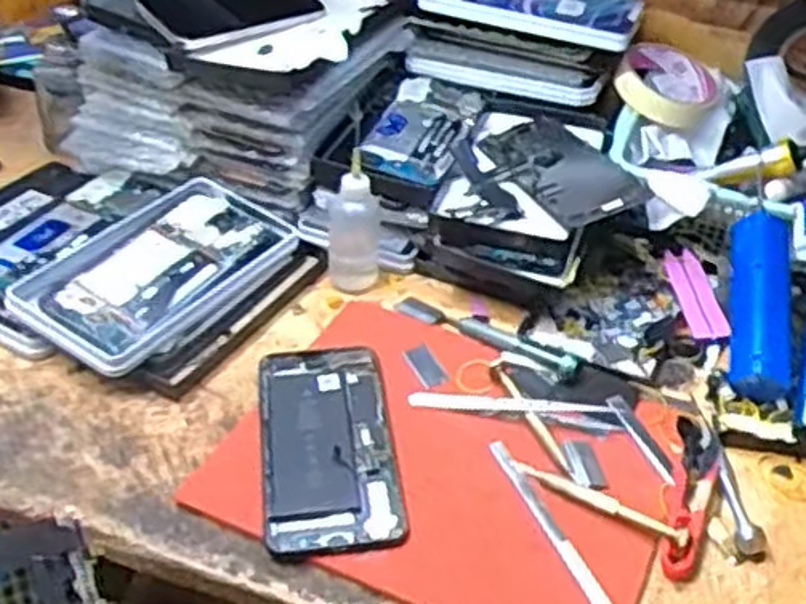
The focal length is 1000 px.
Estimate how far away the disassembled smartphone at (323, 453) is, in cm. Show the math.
Edges: (333, 348), (333, 554)
Physical size across the line of sight ≈ 12.3 cm
Size in the image = 554 - 348 = 206 px
Distance from the camera = focal length × physical size / size in the image = 1000 × 12.3 / 206 = 59.7 cm
